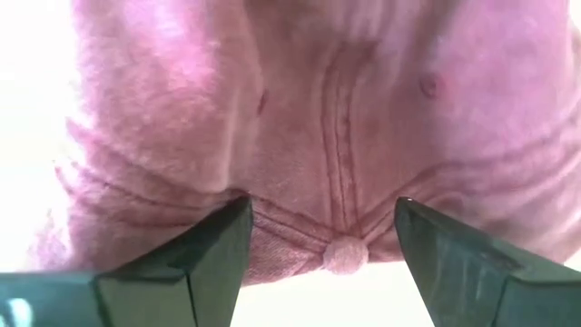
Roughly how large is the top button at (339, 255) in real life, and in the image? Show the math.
True size ≈ 1.9 cm
Edges: (323, 255), (368, 255)
Size in the image = 368 - 323 = 45 px
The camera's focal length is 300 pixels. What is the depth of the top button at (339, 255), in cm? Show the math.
Distance from the camera = focal length × true size / size in the image = 300 × 1.9 / 45 = 12.7 cm
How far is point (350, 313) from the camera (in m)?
0.129
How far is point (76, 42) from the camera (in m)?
0.089
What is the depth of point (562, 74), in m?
0.125
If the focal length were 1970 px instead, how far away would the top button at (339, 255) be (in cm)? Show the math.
Distance from the camera = focal length × true size / size in the image = 1970 × 1.9 / 45 = 83.2 cm
